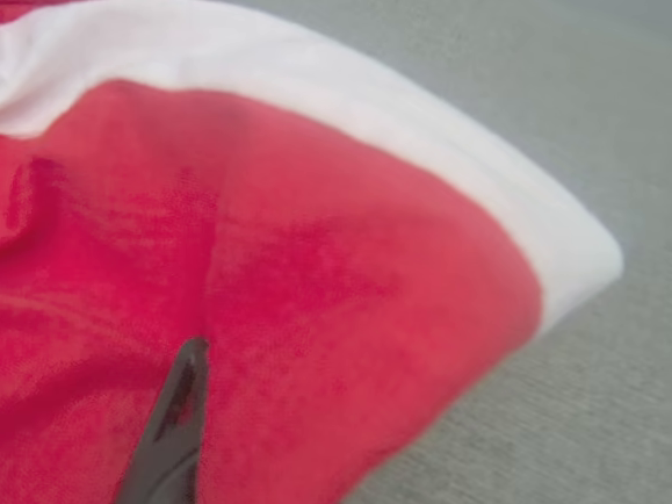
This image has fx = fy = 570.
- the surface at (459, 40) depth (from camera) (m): 0.20
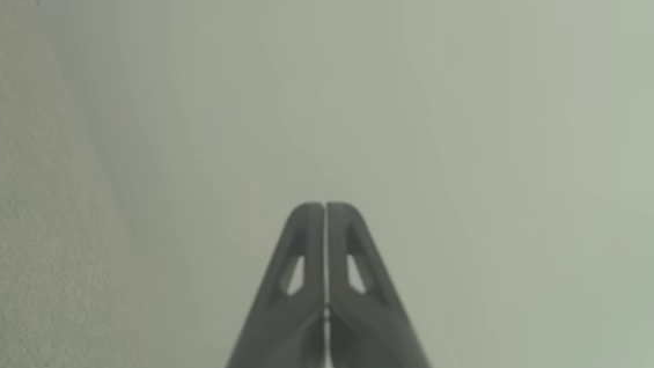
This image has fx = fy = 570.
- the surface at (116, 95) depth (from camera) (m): 0.68
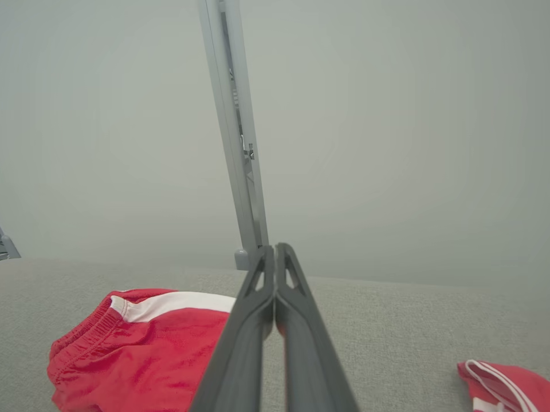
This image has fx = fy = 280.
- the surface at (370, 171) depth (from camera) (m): 0.54
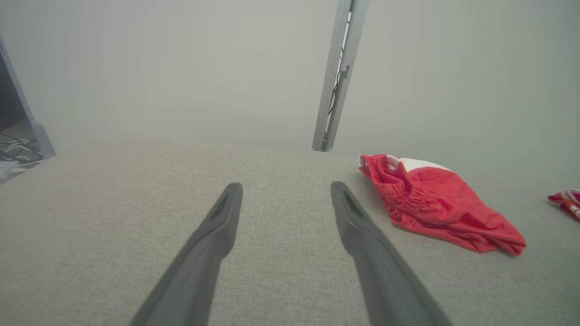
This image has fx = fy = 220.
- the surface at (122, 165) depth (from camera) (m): 0.32
